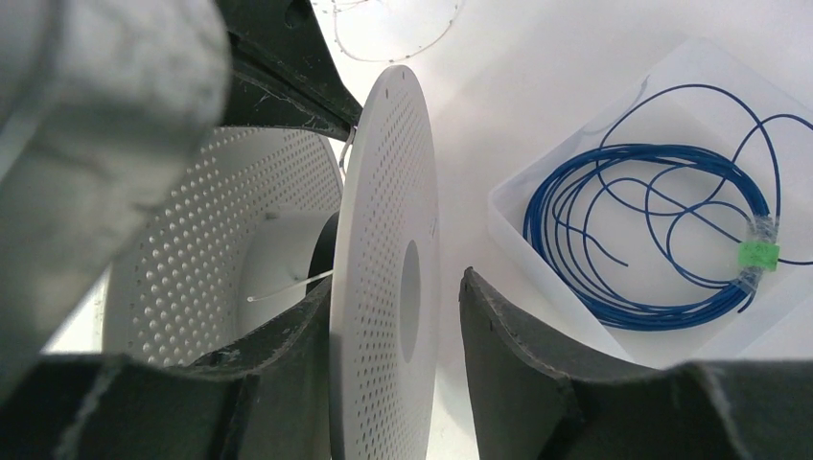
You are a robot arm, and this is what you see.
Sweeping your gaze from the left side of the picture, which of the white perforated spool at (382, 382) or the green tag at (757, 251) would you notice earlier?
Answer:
the white perforated spool
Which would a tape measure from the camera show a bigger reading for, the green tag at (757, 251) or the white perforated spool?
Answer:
the green tag
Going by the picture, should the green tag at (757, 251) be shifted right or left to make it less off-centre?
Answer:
left
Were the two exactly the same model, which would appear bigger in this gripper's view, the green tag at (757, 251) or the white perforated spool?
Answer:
the white perforated spool
